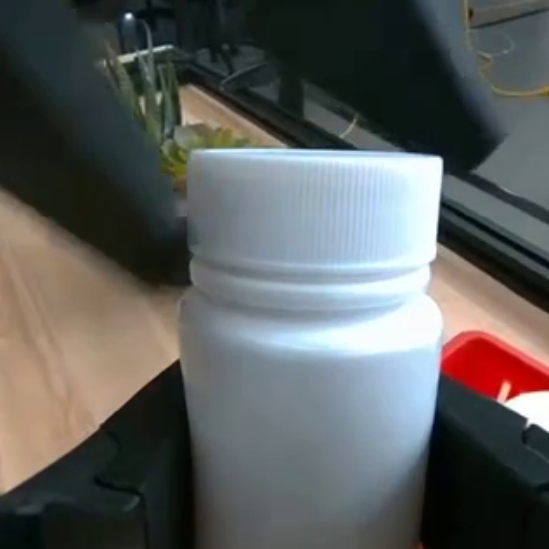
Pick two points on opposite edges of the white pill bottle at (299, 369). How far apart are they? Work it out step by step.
True size ≈ 3.5 cm
Endpoints: (182, 369), (439, 369)
Size in pixels = 439 - 182 = 257 px
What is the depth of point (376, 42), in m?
0.106
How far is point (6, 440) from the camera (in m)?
0.260
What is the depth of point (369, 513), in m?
0.075
